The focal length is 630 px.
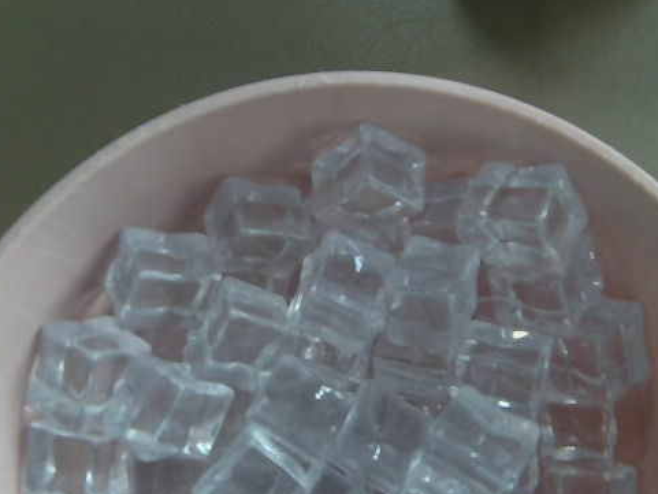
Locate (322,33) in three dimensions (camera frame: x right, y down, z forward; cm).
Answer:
(-0.3, -8.4, 25.3)

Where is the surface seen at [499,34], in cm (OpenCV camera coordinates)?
(6.8, -8.5, 25.5)

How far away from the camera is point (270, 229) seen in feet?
0.597

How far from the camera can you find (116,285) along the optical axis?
0.588ft

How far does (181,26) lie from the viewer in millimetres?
253

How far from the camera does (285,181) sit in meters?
0.186

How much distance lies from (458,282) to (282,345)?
0.053 m

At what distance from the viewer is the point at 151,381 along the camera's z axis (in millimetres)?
177

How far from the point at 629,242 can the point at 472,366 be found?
0.056 meters

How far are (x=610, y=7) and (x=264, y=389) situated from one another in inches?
8.13

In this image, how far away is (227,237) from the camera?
18.4cm

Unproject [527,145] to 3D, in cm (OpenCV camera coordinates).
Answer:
(5.2, -2.7, 16.7)

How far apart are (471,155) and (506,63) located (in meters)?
0.098

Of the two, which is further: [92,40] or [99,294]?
[92,40]

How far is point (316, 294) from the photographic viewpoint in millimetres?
181

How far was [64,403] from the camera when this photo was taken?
0.176 meters

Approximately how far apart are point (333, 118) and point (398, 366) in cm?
7.2

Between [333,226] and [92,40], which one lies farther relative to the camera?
[92,40]

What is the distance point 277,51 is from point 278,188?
0.090 metres

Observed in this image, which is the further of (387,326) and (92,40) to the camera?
(92,40)

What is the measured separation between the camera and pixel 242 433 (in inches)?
6.97
